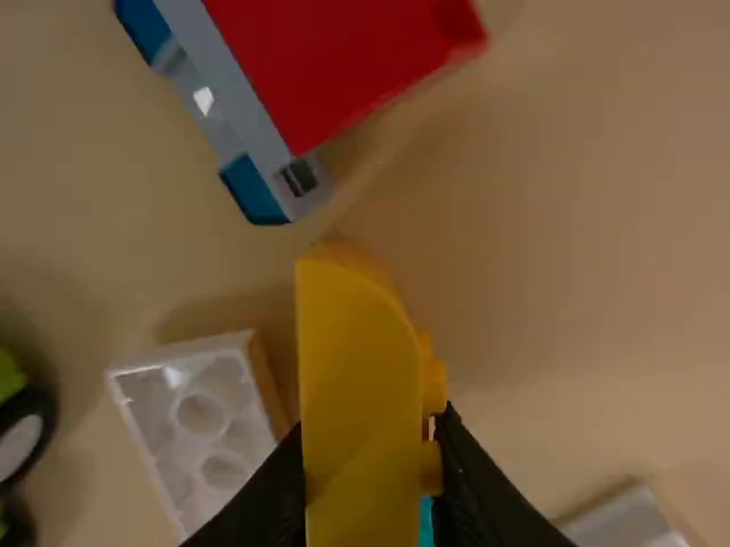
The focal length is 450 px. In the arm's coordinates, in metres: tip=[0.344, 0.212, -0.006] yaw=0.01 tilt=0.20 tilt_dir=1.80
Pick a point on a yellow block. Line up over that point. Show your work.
Yellow block: at (358, 388)
Spot straight below the gripper: (377, 439)
Gap right in the picture ~ -0.002 m
Gap up in the picture ~ 0.024 m
Picture right, in the arm's axes = (cos(yaw), sin(yaw)) = (cos(0.01), sin(0.01)) = (1.000, 0.010)
Picture up, in the arm's axes = (-sin(yaw), cos(yaw)) = (-0.010, 1.000)
Move = gap right * picture right + gap up * picture up = -0.002 * (1.000, 0.010) + 0.024 * (-0.010, 1.000) = (-0.002, 0.024) m
New position = tip + move = (0.344, 0.212) + (-0.002, 0.024) = (0.342, 0.236) m
Length of the move = sqrt((-0.002)**2 + 0.024**2) = 0.024 m
Lined up before moving (within 0.02 m)? 0.024 >= 0.02, so no
